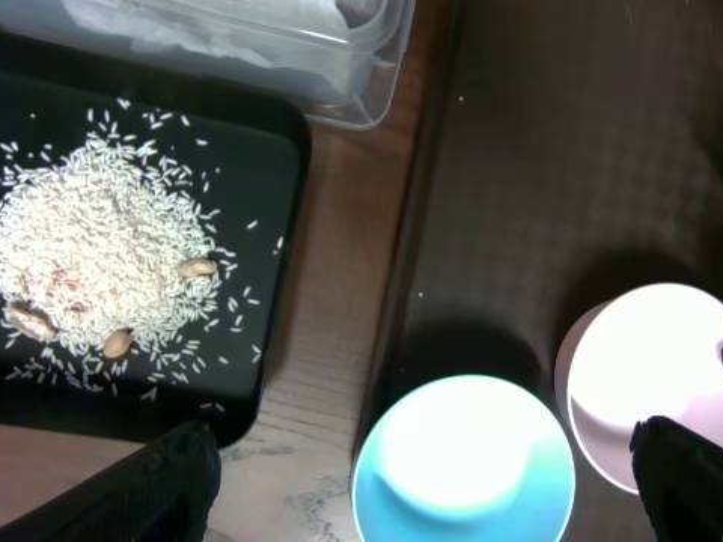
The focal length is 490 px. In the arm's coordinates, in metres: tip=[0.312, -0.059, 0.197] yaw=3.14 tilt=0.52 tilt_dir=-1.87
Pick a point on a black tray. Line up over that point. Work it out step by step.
Black tray: at (38, 82)
Spot straight below the gripper: (364, 340)
Gap right in the picture ~ -0.184 m
Gap up in the picture ~ 0.146 m
Picture right, in the arm's axes = (cos(yaw), sin(yaw)) = (cos(3.14), sin(3.14)) = (-1.000, 0.002)
Picture up, in the arm's axes = (-sin(yaw), cos(yaw)) = (-0.002, -1.000)
Move = gap right * picture right + gap up * picture up = -0.184 * (-1.000, 0.002) + 0.146 * (-0.002, -1.000) = (0.184, -0.146) m
Target = tip + move = (0.312, -0.059) + (0.184, -0.146) = (0.496, -0.205) m
Distance to move = sqrt(0.184**2 + (-0.146)**2) = 0.235 m
Lined up before the move (within 0.02 m)? 0.235 >= 0.02, so no
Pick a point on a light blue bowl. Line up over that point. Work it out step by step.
Light blue bowl: at (464, 479)
Spot straight below the gripper: (364, 340)
Gap right in the picture ~ 0.061 m
Gap up in the picture ~ -0.083 m
Picture right, in the arm's axes = (cos(yaw), sin(yaw)) = (cos(3.14), sin(3.14)) = (-1.000, 0.002)
Picture up, in the arm's axes = (-sin(yaw), cos(yaw)) = (-0.002, -1.000)
Move = gap right * picture right + gap up * picture up = 0.061 * (-1.000, 0.002) + (-0.083) * (-0.002, -1.000) = (-0.061, 0.083) m
Target = tip + move = (0.312, -0.059) + (-0.061, 0.083) = (0.251, 0.024) m
Distance to move = sqrt((-0.061)**2 + 0.083**2) = 0.103 m
Lined up before the move (within 0.02 m)? 0.103 >= 0.02, so no
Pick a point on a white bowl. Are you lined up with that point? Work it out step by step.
White bowl: at (640, 371)
Spot straight below the gripper: (364, 340)
Gap right in the picture ~ 0.176 m
Gap up in the picture ~ -0.020 m
Picture right, in the arm's axes = (cos(yaw), sin(yaw)) = (cos(3.14), sin(3.14)) = (-1.000, 0.002)
Picture up, in the arm's axes = (-sin(yaw), cos(yaw)) = (-0.002, -1.000)
Move = gap right * picture right + gap up * picture up = 0.176 * (-1.000, 0.002) + (-0.020) * (-0.002, -1.000) = (-0.176, 0.020) m
Target = tip + move = (0.312, -0.059) + (-0.176, 0.020) = (0.136, -0.039) m
Distance to move = sqrt((-0.176)**2 + 0.020**2) = 0.177 m
Lined up (within 0.02 m)? 0.177 >= 0.02, so no
